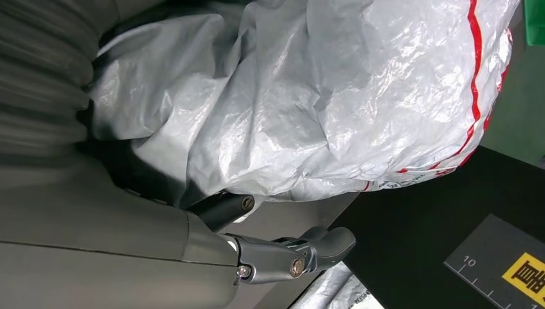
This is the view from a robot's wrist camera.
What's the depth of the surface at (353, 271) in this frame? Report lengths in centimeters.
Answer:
22.2 centimeters.
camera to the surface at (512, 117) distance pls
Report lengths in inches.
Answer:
11.4 inches.
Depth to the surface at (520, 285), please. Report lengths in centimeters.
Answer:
15.9 centimeters.
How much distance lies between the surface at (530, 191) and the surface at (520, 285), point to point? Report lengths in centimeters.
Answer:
6.3 centimeters.
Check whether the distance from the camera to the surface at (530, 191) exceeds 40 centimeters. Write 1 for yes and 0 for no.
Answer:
0
